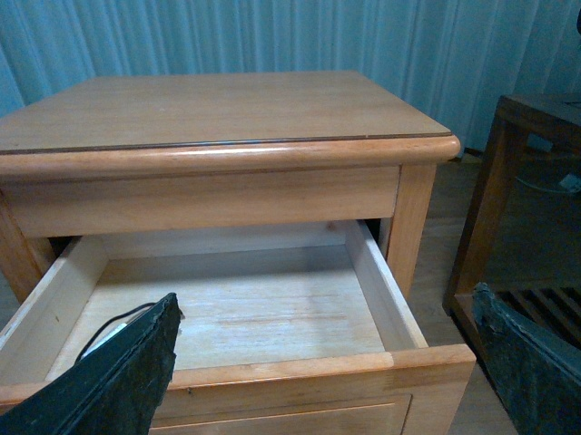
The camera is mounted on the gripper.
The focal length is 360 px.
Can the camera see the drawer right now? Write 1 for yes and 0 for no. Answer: 1
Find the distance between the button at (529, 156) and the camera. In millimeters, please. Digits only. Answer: no button in this image
